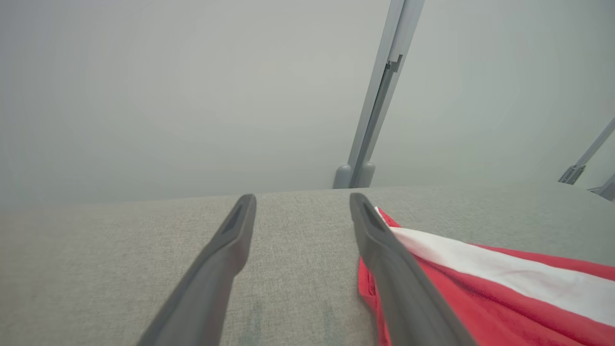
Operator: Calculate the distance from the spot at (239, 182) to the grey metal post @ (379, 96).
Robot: approximately 38.4 cm
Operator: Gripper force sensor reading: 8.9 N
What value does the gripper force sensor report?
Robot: 8.9 N
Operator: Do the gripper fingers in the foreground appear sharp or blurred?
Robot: Blurred
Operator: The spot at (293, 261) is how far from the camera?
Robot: approximately 20.0 cm
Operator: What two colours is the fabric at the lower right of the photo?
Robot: Red and white
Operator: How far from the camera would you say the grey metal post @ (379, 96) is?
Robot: approximately 54.8 cm
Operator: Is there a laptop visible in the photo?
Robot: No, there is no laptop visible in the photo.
